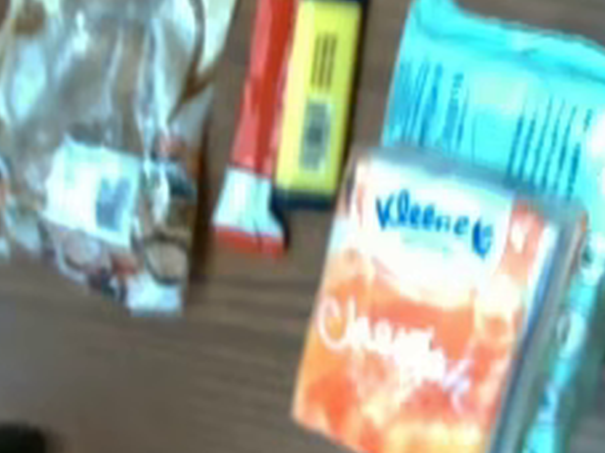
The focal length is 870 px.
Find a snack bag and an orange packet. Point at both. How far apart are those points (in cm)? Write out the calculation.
Snack bag: at (65, 185), depth ~ 38.1 cm
Orange packet: at (454, 251), depth ~ 19.1 cm
Difference in the image plane ~ 14.8 cm
Depth difference = 38.1 - 19.1 = 19.0 cm
Total distance = sqrt(difference in the image plane**2 + depth difference**2) = sqrt(14.8**2 + 19.0**2) = 24.1 cm
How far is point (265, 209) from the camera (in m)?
0.36
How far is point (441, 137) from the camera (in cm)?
21.7
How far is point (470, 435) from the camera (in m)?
0.19
